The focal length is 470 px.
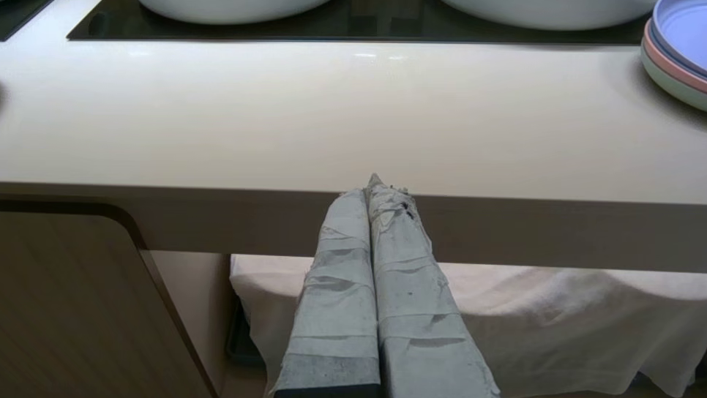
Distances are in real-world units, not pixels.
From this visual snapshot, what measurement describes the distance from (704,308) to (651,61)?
1.222ft

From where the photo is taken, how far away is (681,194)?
1.277 feet

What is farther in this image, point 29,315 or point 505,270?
point 505,270

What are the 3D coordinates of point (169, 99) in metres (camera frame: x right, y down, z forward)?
(-0.195, -0.105, 0.491)

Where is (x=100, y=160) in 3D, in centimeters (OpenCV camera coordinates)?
(-23.0, -3.5, 41.5)

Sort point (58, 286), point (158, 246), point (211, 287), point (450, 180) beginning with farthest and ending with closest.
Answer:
point (211, 287), point (58, 286), point (158, 246), point (450, 180)

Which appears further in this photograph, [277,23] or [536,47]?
[277,23]

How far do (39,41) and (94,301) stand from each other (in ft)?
1.132

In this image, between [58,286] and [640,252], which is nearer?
[640,252]

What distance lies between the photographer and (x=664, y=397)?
777mm

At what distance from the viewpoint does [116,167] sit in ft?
1.341

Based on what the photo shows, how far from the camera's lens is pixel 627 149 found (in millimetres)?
433

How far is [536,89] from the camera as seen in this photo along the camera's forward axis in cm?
50.7

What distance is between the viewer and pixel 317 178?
39.9 cm

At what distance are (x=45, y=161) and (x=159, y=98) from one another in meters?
0.130

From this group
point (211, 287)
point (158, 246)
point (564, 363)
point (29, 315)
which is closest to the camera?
point (158, 246)

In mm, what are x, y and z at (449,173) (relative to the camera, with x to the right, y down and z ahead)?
(80, -21, 406)

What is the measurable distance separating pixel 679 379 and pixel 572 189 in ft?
1.785

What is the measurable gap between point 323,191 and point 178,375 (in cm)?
43.6

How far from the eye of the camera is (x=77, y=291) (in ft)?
1.673

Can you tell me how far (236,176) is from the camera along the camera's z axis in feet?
1.313

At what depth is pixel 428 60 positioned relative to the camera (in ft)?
1.818

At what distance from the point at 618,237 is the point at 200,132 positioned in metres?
0.389
